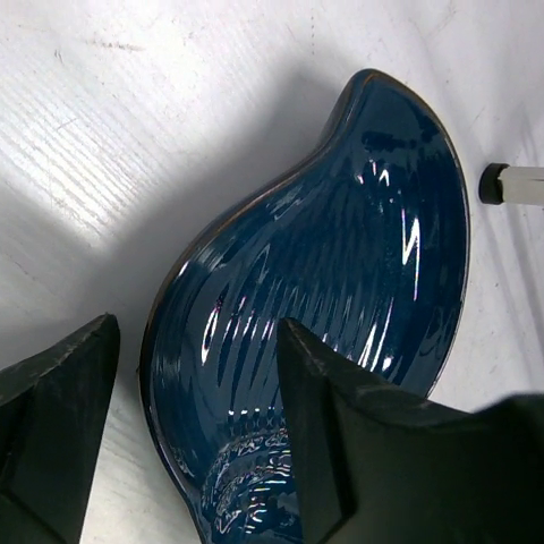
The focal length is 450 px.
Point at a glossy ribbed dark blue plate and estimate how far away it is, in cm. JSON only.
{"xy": [351, 246], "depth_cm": 17.6}
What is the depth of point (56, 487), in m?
0.092
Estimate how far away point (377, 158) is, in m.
0.160
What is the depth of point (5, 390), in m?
0.084
